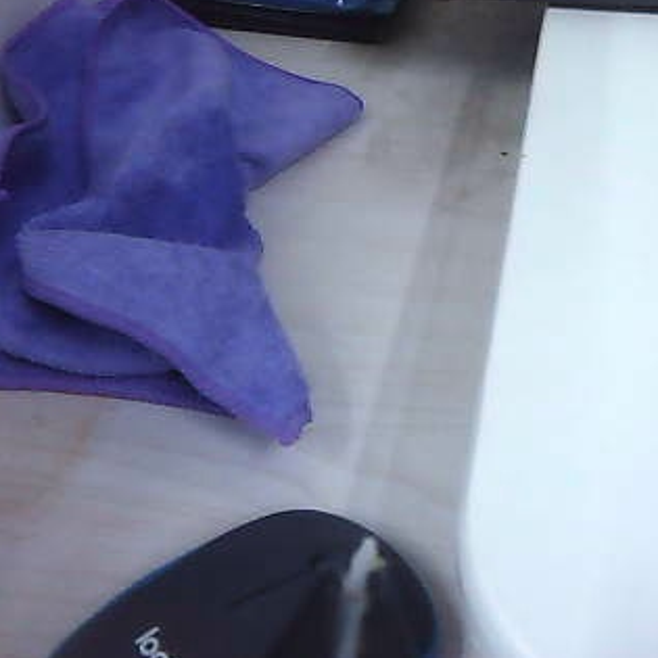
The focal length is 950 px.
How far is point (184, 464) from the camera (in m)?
0.285
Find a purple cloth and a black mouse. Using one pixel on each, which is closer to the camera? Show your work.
Purple cloth: pixel (109, 218), depth ≈ 32.5 cm
Black mouse: pixel (216, 627), depth ≈ 20.5 cm
Depths: 20.5 < 32.5
Answer: black mouse
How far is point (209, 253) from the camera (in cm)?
31.0
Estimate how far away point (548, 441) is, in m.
0.221
